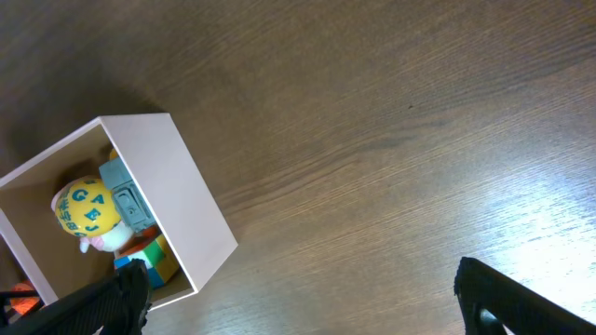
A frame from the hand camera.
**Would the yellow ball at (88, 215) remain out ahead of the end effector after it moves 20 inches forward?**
No

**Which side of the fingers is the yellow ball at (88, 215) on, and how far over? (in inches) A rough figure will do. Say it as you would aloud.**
Left: nine inches

